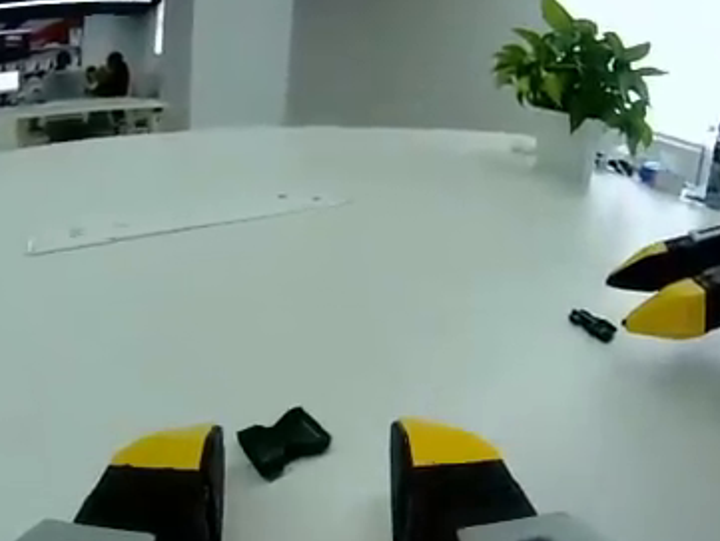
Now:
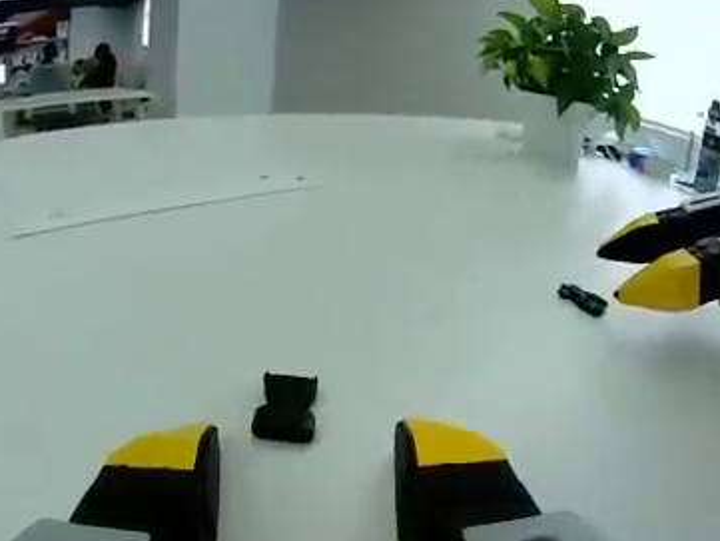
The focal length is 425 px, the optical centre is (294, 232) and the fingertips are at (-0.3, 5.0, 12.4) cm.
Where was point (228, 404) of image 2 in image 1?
[236, 421]
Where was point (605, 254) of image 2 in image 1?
[614, 282]
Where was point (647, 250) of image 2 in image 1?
[655, 279]
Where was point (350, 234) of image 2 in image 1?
[362, 256]
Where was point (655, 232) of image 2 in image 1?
[663, 261]
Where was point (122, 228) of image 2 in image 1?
[136, 246]
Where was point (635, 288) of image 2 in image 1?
[643, 316]
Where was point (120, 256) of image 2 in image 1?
[135, 275]
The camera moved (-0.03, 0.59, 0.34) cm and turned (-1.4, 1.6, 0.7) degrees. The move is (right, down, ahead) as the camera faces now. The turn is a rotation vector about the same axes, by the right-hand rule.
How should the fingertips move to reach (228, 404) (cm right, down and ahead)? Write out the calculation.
Match in image 1: (236, 421)
Lens distortion: too large to triangulate
Estimated depth ≈ 13.8 cm
Right of the camera ≈ -2.3 cm
Down from the camera ≈ 6.0 cm
Offset = (right, down, depth) - fingertips = (-2.3, 6.0, 13.8) - (-0.3, 5.0, 12.4) = (-2.0, 1.0, 1.4) cm
Between the fingers? maybe
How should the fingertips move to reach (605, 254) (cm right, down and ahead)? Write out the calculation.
Match in image 1: (614, 282)
Lens distortion: too large to triangulate
Estimated depth ≈ 22.2 cm
Right of the camera ≈ 20.3 cm
Down from the camera ≈ 1.5 cm
Offset = (right, down, depth) - fingertips = (20.3, 1.5, 22.2) - (-0.3, 5.0, 12.4) = (20.6, -3.5, 9.8) cm
Between the fingers? no
